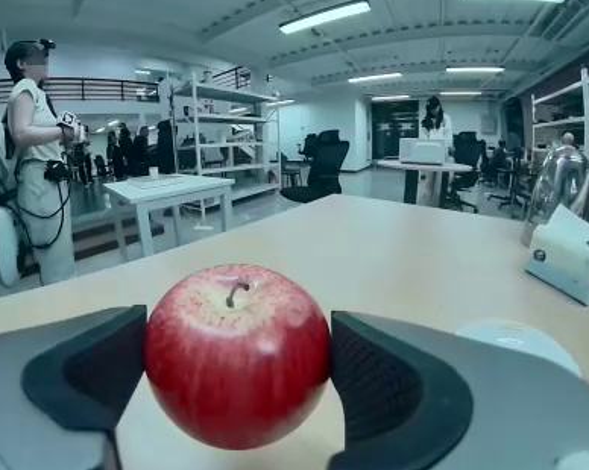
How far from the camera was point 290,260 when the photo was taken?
0.399 m

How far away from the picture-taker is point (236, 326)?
0.073 m

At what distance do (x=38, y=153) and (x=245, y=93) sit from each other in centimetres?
320.6

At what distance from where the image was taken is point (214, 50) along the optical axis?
3026mm

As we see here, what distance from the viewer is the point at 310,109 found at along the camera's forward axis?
546.3 cm

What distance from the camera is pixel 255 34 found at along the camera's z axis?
291.9 centimetres

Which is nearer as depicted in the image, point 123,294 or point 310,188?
point 123,294

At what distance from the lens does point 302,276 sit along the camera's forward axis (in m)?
0.350

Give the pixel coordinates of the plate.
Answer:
(518, 341)

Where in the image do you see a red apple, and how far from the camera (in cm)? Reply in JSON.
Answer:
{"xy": [240, 355], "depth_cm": 7.2}

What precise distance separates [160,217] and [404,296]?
3.275m

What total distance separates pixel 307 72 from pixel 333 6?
3.314 metres

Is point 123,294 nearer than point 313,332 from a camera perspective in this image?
No

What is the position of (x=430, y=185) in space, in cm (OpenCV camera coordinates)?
(172.9, -56.9, 278.3)

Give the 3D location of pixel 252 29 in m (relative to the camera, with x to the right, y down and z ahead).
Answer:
(-0.493, -3.237, 2.759)

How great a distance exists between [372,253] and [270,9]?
3193mm

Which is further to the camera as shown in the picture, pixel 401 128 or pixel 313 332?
pixel 401 128

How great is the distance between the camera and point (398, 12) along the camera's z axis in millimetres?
2404

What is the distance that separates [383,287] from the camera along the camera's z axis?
1.063ft
